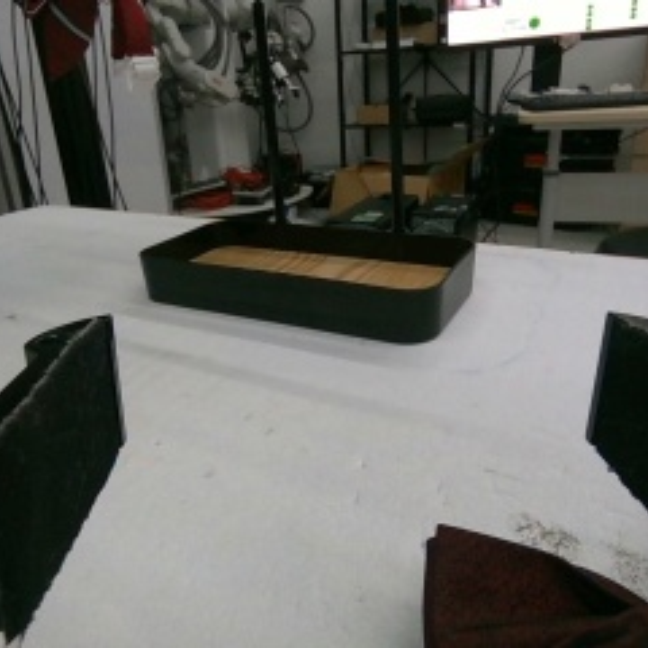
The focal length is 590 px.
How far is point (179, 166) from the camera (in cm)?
299.1
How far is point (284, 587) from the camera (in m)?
0.165
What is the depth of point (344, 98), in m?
3.153
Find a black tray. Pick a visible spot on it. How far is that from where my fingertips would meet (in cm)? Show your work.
Where the fingertips would meet: pixel (340, 357), depth ~ 11.2 cm
Black tray: pixel (403, 314), depth ~ 29.4 cm
Forward = object depth - fingertip depth = 29.4 - 11.2 = 18.2 cm
Right of the fingertips ~ 4.6 cm
Down from the fingertips ~ -1.1 cm
Distance = sqrt(forward**2 + right**2 + down**2) = sqrt(18.2**2 + 4.6**2 + (-1.1)**2) = 18.8 cm
